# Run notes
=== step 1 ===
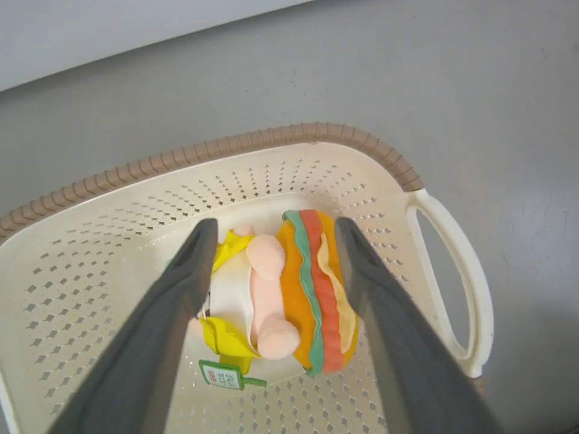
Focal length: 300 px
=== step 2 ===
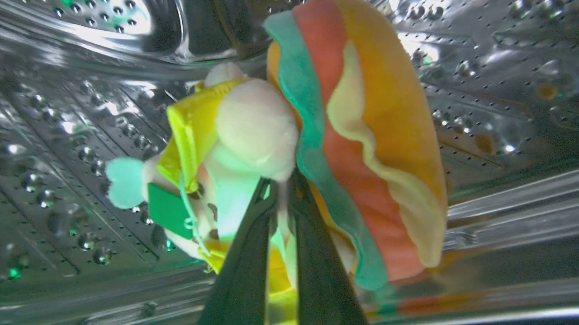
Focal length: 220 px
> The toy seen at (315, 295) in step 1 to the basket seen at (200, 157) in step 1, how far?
13.7 cm
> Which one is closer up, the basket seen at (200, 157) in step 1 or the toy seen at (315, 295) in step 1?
the basket
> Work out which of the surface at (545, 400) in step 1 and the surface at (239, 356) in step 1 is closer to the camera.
the surface at (239, 356) in step 1
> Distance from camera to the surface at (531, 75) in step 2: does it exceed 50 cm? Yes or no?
no
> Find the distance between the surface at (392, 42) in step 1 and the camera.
34.5 cm
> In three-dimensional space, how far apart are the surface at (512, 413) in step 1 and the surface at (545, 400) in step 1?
4.4 cm
